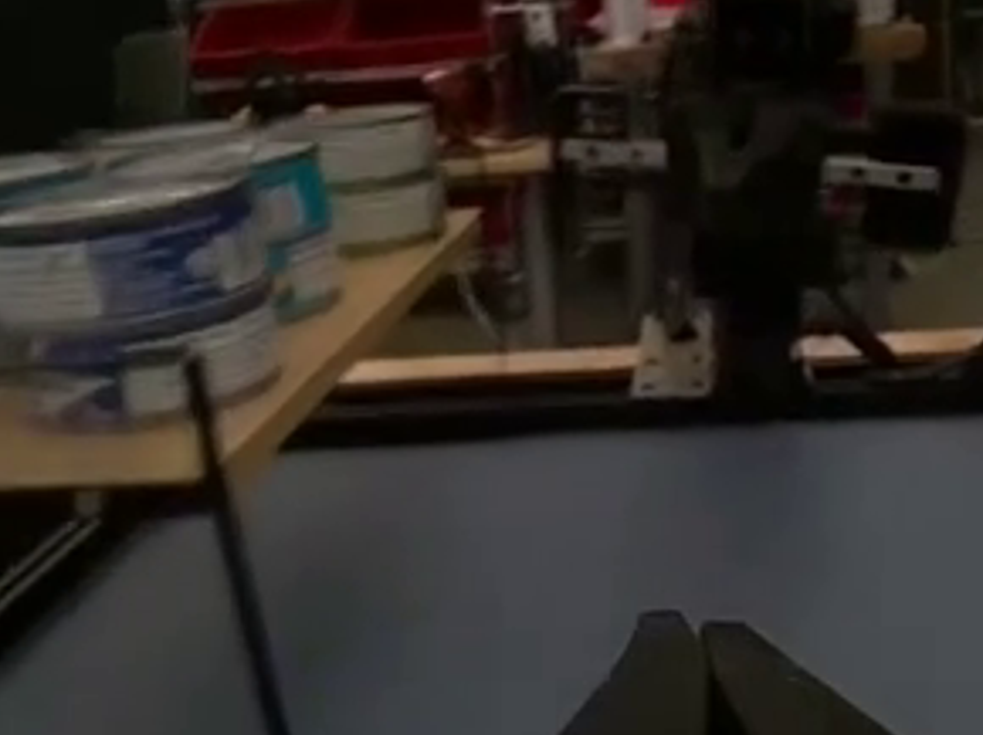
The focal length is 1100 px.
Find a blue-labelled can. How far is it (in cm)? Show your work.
Pixel: (110, 381)
Edge pixels: (37, 397), (277, 335)
Size in the image = sqrt((277 - 37)^2 + (397 - 335)^2) = 248 px
Actual size ≈ 7.3 cm
Distance = focal length * actual size / size in the image = 1100 * 7.3 / 248 = 32.4 cm
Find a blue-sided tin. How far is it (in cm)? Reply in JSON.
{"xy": [103, 259], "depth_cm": 31.0}
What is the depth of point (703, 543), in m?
0.556
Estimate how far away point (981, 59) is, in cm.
500.7
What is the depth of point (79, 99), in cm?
409.5
